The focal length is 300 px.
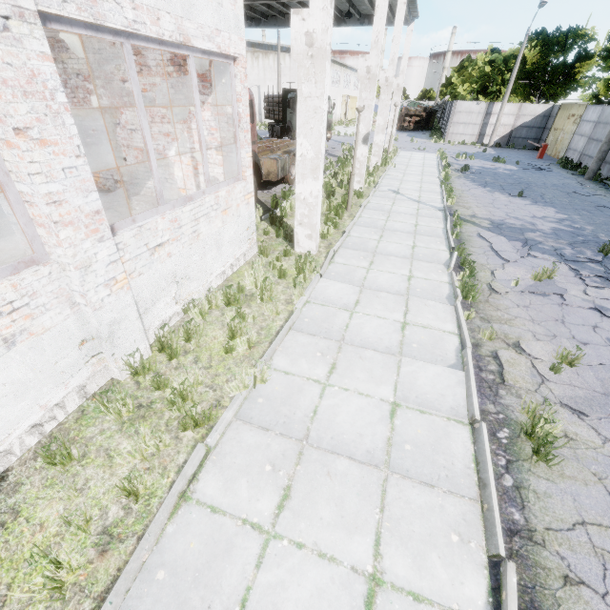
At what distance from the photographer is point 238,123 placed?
6.39m

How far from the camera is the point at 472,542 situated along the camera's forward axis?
9.74 ft

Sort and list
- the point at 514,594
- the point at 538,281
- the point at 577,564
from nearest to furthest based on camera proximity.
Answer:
1. the point at 514,594
2. the point at 577,564
3. the point at 538,281

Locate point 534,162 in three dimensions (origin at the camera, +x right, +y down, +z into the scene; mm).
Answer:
(17474, -10862, 23250)

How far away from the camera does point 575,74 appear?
90.3 ft

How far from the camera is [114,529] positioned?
2.96 meters

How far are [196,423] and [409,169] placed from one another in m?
20.0

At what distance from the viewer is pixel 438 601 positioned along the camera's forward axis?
2.61 meters

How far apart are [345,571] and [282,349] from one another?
3.00 m

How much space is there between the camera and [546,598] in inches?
104

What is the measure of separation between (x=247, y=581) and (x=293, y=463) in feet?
3.65

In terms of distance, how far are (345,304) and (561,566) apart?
4.50 metres

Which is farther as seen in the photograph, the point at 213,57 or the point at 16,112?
the point at 213,57

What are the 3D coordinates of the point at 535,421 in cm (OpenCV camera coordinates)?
(284, 144, 377)

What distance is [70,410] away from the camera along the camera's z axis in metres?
3.98

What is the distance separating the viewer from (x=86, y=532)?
9.46 ft

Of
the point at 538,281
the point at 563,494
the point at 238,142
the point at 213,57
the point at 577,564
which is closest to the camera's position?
the point at 577,564

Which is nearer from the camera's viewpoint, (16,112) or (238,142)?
(16,112)

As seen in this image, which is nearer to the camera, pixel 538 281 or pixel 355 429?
pixel 355 429

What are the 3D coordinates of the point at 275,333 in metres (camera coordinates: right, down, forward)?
(-0.52, 0.51, 5.48)

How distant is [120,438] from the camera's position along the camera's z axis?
3.72 metres

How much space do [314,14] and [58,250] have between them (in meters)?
6.04

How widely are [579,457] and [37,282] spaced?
6608mm
